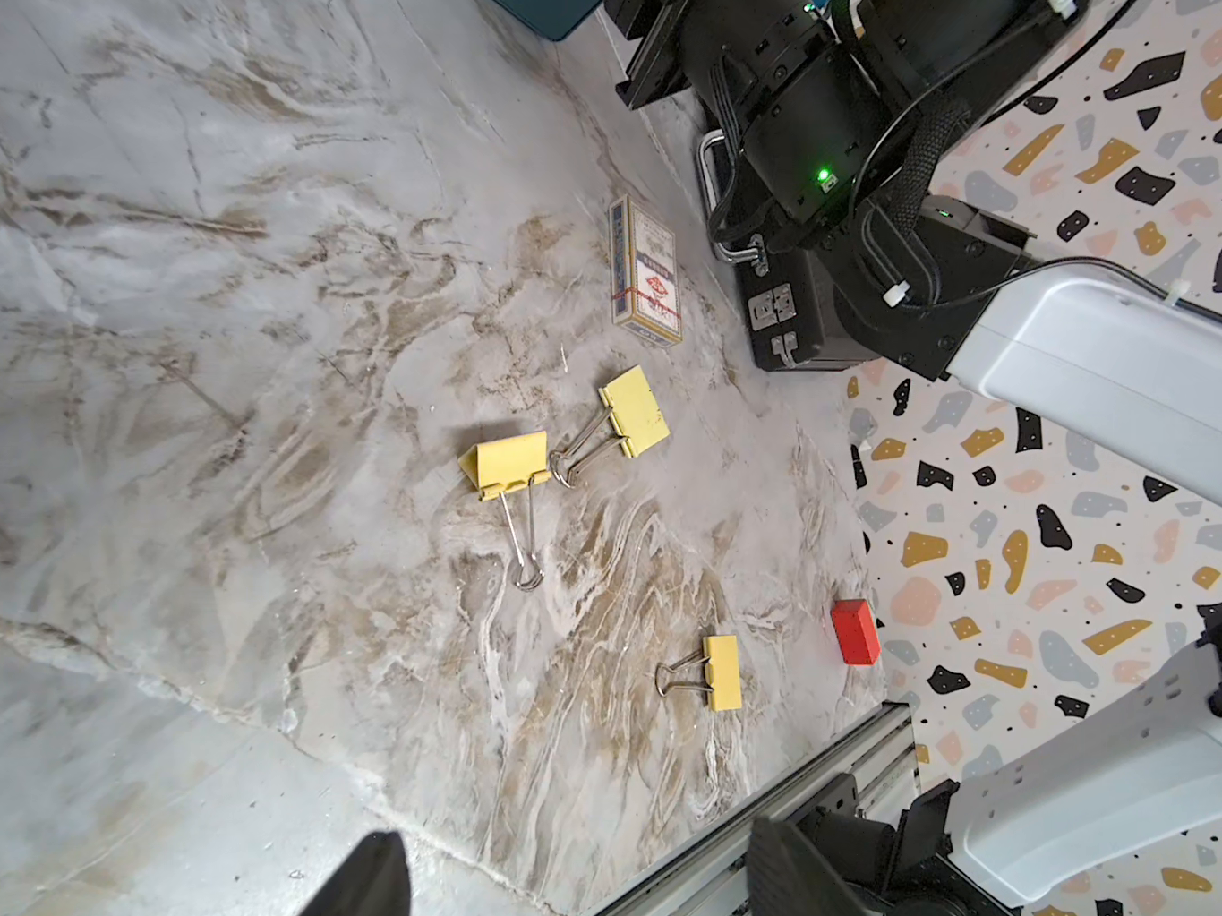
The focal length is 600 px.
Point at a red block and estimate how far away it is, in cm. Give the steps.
Pixel: (851, 617)
Endpoints: (849, 600), (863, 665)
Apparent size = √((863 - 849)² + (665 - 600)²) = 66 px
Actual size ≈ 6.6 cm
Distance from the camera = focal length × actual size / apparent size = 600 × 6.6 / 66 = 60.0 cm
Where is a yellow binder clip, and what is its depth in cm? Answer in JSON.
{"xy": [630, 405], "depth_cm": 40.2}
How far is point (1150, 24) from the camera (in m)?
0.581
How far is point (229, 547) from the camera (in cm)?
23.4
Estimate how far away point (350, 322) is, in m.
0.282
